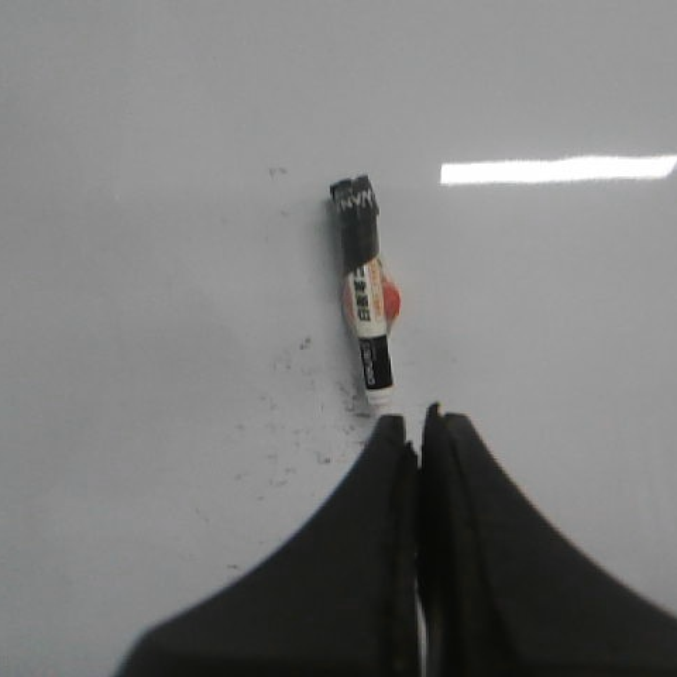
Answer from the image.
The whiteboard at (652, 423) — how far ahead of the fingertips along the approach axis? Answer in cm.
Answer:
23.4 cm
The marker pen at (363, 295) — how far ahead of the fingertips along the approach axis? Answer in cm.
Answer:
22.2 cm
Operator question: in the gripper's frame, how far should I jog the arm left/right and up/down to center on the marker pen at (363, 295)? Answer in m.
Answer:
0.028 m to the left and 0.040 m down
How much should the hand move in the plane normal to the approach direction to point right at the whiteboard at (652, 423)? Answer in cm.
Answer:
12.6 cm to the right and 11.8 cm down
